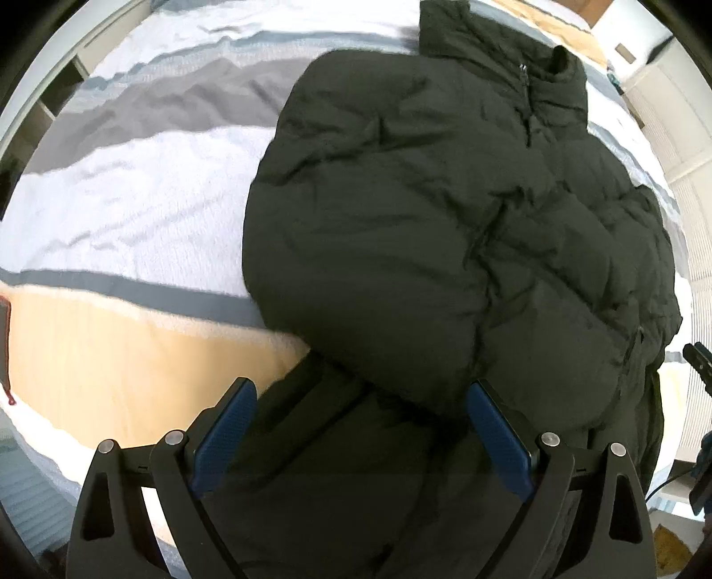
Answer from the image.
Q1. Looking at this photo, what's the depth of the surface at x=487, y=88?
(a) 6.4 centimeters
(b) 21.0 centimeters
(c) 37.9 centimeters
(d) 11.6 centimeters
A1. (b) 21.0 centimeters

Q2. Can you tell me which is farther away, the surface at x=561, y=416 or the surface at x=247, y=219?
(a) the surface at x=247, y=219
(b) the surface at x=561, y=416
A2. (a) the surface at x=247, y=219

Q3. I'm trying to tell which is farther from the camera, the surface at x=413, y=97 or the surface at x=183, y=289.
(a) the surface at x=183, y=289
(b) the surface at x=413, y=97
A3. (a) the surface at x=183, y=289

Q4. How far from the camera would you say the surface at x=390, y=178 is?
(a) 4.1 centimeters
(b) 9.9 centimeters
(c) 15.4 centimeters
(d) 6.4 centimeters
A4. (c) 15.4 centimeters

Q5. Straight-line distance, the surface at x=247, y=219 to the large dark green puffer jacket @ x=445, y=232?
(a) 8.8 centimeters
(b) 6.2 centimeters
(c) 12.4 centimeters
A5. (c) 12.4 centimeters

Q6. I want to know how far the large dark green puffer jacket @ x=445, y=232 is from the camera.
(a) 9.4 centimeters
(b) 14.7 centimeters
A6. (b) 14.7 centimeters

